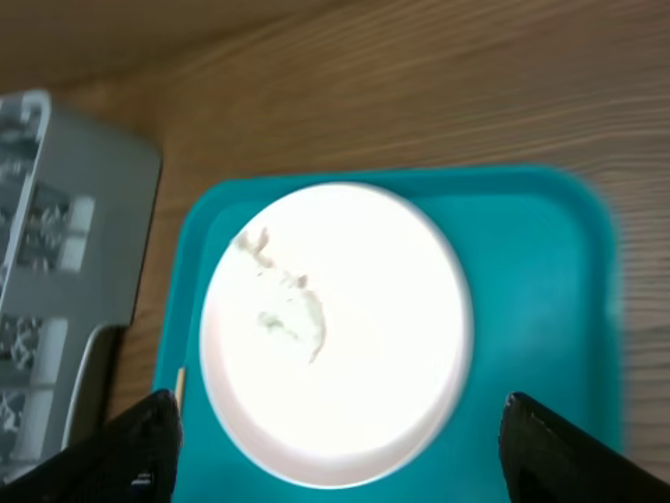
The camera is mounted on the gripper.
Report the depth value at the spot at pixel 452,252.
10.2 in, roughly.
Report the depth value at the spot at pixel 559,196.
10.0 in, roughly.
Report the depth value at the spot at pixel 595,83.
10.5 in, roughly.
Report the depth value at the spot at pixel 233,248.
12.7 in, roughly.
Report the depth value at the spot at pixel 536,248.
10.2 in, roughly.
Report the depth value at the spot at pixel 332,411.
11.3 in, roughly.
